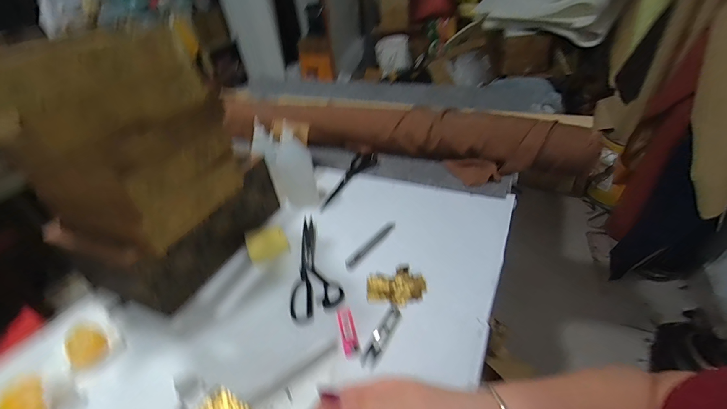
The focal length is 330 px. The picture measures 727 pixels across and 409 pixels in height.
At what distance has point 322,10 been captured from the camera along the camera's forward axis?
253.1 cm

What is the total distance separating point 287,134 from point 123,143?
0.33 m

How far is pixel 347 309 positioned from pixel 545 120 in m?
0.63

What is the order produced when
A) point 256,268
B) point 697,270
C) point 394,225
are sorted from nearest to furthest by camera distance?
point 256,268
point 394,225
point 697,270

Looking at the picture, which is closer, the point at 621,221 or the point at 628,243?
the point at 628,243

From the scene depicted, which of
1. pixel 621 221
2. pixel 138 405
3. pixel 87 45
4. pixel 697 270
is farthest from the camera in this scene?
pixel 621 221

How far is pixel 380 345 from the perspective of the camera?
501 mm

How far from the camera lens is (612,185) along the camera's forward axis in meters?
1.45

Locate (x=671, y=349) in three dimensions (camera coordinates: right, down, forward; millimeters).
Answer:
(922, 433, 1001)

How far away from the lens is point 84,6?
168.9 centimetres

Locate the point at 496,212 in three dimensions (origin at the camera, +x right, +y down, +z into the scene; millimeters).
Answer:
(278, 17, 702)

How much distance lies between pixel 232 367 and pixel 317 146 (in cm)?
64.5

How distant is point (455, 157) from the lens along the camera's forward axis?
845 mm

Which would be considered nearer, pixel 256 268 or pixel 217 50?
pixel 256 268

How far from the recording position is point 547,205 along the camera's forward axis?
164.1 cm

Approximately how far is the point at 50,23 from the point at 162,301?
1.88 meters

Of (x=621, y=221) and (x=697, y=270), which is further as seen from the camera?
(x=621, y=221)

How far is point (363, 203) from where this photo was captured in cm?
76.8

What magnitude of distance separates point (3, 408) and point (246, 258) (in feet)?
1.21

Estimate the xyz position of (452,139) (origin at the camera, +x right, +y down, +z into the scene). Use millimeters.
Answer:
(222, -161, 833)

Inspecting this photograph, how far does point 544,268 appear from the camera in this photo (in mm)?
1428

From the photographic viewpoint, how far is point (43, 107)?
0.36 m

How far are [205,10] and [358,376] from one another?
92.36 inches
